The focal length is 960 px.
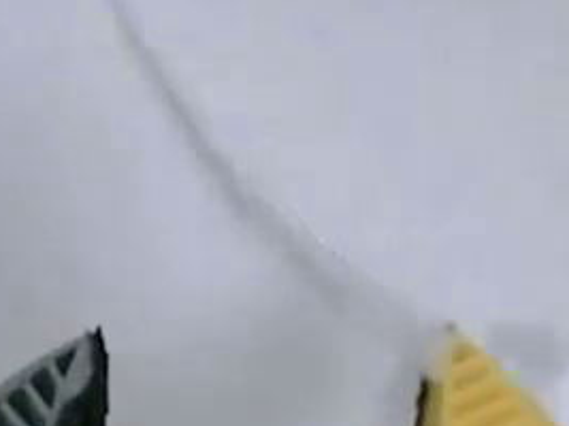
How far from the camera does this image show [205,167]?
181 millimetres

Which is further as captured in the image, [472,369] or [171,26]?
[171,26]

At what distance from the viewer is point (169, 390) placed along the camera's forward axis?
0.617 ft

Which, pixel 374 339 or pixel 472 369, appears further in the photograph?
pixel 374 339

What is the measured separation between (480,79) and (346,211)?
0.032 metres

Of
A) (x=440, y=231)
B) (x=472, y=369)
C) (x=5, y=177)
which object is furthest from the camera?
(x=5, y=177)

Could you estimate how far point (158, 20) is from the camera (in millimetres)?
182

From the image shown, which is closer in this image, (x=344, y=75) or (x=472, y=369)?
(x=472, y=369)

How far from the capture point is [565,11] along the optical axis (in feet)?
0.515

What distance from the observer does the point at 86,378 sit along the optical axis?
11.9 cm

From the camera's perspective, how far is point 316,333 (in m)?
0.176

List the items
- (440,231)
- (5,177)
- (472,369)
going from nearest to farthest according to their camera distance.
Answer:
(472,369) → (440,231) → (5,177)

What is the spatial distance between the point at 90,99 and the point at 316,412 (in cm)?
7.5

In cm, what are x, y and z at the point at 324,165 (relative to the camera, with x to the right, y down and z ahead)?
(0.7, -0.9, 17.3)

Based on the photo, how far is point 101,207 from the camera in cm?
19.0

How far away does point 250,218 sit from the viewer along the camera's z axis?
179mm

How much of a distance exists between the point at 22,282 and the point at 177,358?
0.127 ft

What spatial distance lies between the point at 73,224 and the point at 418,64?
0.076 meters

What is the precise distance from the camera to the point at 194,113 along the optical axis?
181mm

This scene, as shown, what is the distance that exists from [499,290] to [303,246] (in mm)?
35

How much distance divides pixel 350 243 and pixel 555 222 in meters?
0.034

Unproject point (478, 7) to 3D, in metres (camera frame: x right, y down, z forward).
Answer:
(0.031, -0.034, 0.162)

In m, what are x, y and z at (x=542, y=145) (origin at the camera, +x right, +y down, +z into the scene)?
(0.041, -0.011, 0.160)
